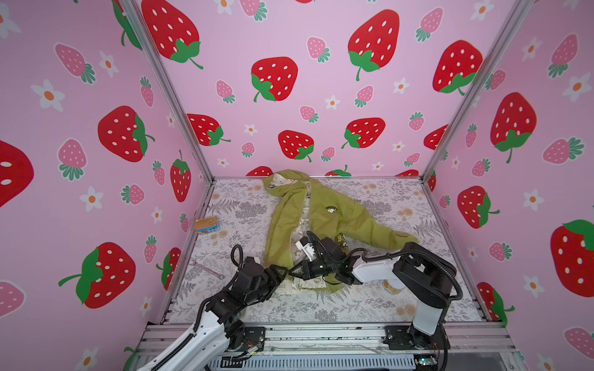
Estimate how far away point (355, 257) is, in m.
0.706
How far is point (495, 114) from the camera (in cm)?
81.0
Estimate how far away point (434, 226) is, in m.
1.049
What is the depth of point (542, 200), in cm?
64.7
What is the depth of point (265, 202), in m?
1.135
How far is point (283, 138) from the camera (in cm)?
107.9
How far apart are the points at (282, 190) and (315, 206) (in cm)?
18.7
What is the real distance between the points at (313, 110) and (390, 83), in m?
0.326
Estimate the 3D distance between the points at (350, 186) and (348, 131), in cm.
29.4
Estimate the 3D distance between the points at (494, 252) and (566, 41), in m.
0.646
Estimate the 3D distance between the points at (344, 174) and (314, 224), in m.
0.401
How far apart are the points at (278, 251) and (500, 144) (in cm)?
90.4
